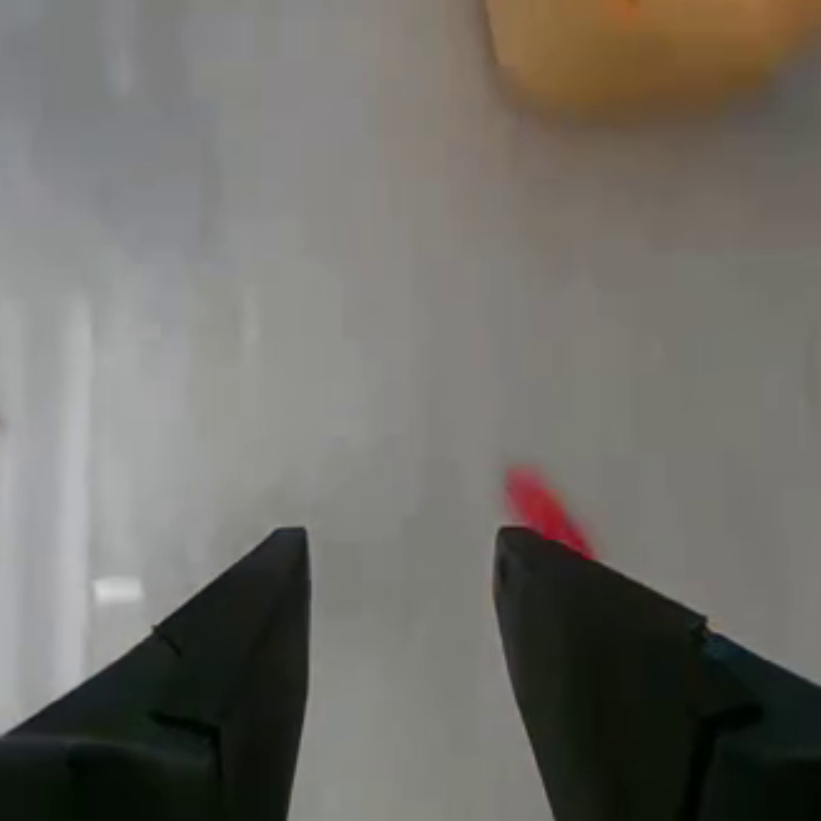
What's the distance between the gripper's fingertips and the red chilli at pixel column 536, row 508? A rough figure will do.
20 cm
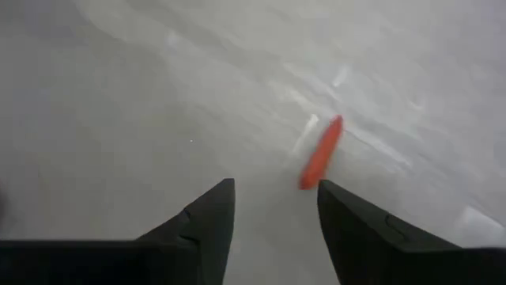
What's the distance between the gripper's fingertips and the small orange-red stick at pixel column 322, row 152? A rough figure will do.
9 cm
